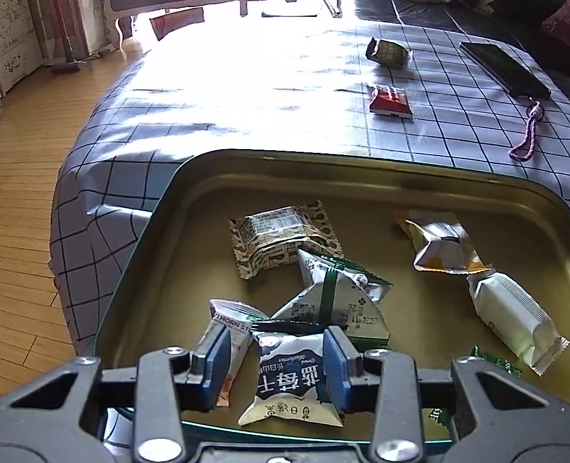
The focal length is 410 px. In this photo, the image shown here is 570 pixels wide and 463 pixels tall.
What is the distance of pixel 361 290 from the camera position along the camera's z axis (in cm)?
21.3

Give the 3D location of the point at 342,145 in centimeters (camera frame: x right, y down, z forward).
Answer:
(5.4, -8.1, 37.6)

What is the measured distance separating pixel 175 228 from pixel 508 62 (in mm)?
554

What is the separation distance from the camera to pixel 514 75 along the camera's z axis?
0.493 metres

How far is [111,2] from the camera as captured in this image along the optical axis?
2324 millimetres

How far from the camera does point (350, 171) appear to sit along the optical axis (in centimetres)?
31.0

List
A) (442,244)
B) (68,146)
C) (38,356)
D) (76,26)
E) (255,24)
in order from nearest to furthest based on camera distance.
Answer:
(442,244)
(255,24)
(38,356)
(68,146)
(76,26)

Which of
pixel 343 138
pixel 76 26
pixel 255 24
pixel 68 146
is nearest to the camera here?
pixel 343 138

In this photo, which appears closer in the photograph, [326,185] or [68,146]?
[326,185]

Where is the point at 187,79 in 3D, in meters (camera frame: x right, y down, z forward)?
(-0.127, -0.200, 0.497)

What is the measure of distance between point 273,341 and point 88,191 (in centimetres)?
26.3

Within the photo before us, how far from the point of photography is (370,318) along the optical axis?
213 millimetres

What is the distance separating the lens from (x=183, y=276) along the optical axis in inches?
10.30

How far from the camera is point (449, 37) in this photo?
60.7cm

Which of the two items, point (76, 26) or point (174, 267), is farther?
point (76, 26)

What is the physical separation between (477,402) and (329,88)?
44.4 centimetres

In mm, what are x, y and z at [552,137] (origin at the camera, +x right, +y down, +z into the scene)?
(324, -114, 405)

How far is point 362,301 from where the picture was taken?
0.697 feet

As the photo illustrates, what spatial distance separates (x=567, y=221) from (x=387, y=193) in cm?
15.0

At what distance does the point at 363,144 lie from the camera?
0.378 metres

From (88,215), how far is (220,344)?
11.33 inches

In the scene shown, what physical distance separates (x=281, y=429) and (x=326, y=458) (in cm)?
13.9

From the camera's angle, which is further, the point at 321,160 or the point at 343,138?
the point at 343,138
